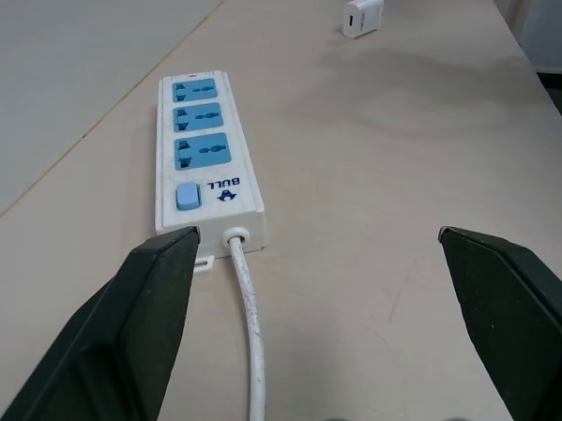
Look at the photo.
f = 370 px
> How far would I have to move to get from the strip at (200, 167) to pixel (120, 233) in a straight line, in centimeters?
7.2
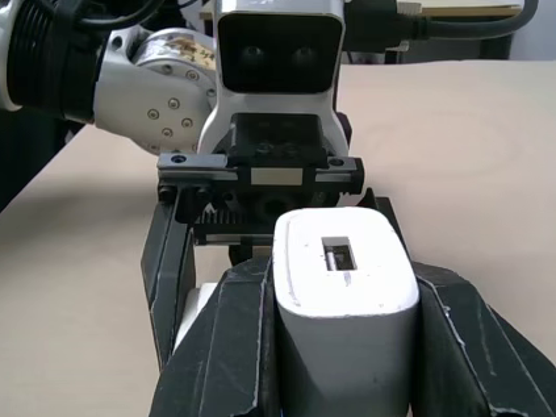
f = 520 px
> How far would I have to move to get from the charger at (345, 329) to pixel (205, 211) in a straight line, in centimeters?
13.0
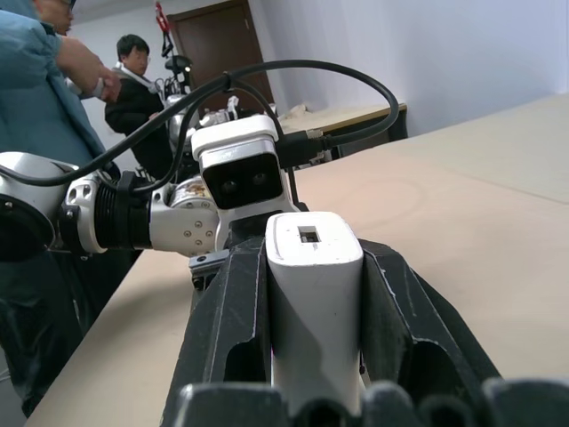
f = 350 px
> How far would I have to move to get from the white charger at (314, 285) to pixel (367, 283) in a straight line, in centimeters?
1.2
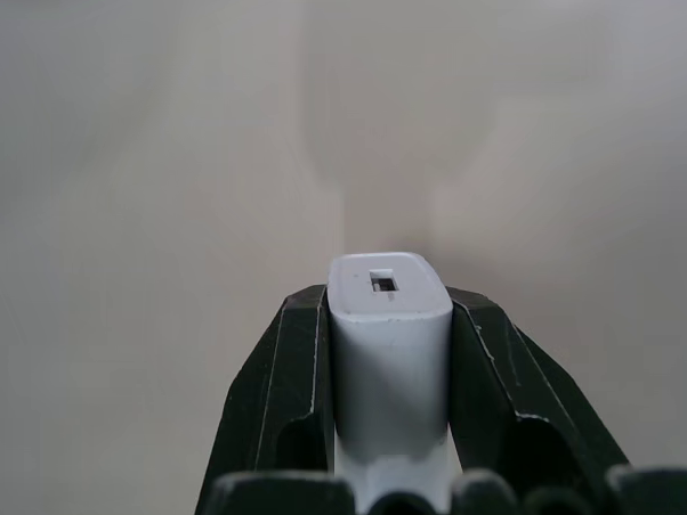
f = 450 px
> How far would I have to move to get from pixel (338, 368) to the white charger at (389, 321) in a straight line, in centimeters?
1.3
